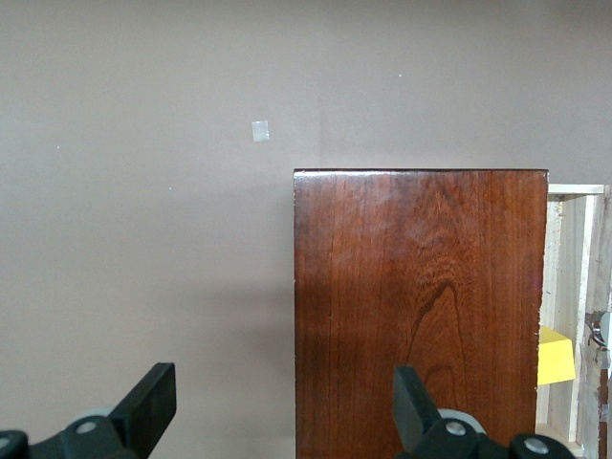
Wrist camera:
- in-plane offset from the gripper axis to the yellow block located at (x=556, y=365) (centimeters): right by 30, down by 11
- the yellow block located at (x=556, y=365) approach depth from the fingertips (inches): 10
